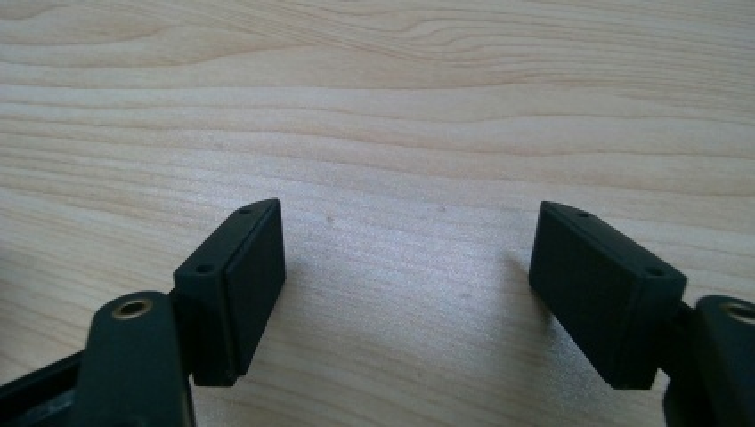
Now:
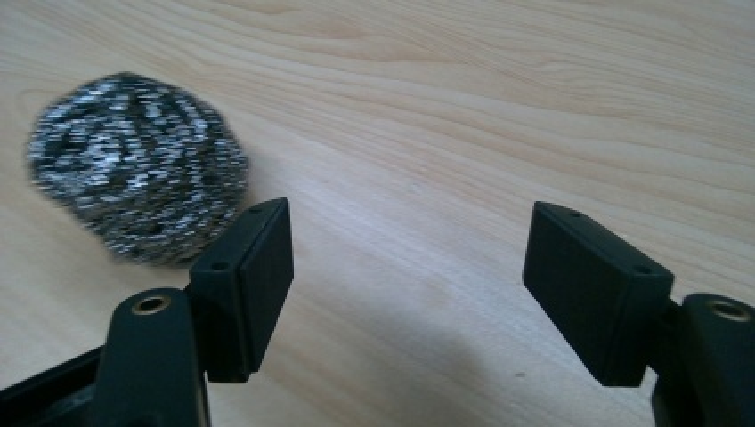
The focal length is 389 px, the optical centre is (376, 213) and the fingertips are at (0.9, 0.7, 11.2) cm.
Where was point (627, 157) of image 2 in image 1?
[536, 136]
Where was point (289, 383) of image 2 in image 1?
out of view
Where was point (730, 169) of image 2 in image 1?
[659, 127]
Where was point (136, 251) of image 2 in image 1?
out of view
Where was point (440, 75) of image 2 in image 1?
[277, 68]
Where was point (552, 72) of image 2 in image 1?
[425, 35]
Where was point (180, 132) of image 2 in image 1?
out of view
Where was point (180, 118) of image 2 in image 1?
out of view
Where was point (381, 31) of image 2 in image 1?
[189, 18]
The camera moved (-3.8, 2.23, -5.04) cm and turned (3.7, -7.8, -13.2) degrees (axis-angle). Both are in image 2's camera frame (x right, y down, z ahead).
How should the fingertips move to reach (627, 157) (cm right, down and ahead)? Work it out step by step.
Same point in image 1: (536, 136)
Lens distortion: small
With the camera's turn undone = (536, 136) rotated by (-3.7, 7.8, 13.2) degrees = (612, 204)
Disparity in y = 204 - 157 = 47 px
Pixels from centre = 204 - 213 = -9 px
Depth = (focal length * move down - pixels from centre * move ahead) / disparity = (389 * 2.23 - (-9) * (-5.04)) / 47 = (867.47 - 45.36) / 47 = 822.11 / 47 = 17.5 cm
Right of the camera = (x - centre x) * depth / focal length = (627 - 376) * 17.5 / 389 = 11.3 cm
Down from the camera = (y - centre y) * depth / focal length = (157 - 213) * 17.5 / 389 = -2.5 cm
From the fingertips = (right, down, depth) - fingertips = (11.3, -2.5, 17.5) - (0.9, 0.7, 11.2) = (10.4, -3.2, 6.3) cm
Would the fingertips close on that exact spot? no
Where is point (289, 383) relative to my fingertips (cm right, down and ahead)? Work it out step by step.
Same point in image 1: out of view, so can't triangulate
Depth ≈ 12.2 cm
Right of the camera = (x - centre x) * depth / focal length = (289 - 376) * 12.2 / 389 = -2.7 cm
Down from the camera = (y - centre y) * depth / focal length = (383 - 213) * 12.2 / 389 = 5.3 cm
From the fingertips = (right, down, depth) - fingertips = (-2.7, 5.3, 12.2) - (0.9, 0.7, 11.2) = (-3.6, 4.6, 1.0) cm
Would the fingertips close on that exact spot? no
